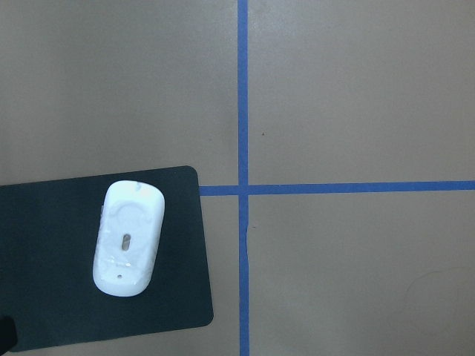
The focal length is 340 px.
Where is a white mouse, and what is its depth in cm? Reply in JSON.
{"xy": [134, 204], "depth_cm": 30.9}
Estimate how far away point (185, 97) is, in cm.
34.3
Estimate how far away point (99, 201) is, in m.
0.339
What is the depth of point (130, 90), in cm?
33.8
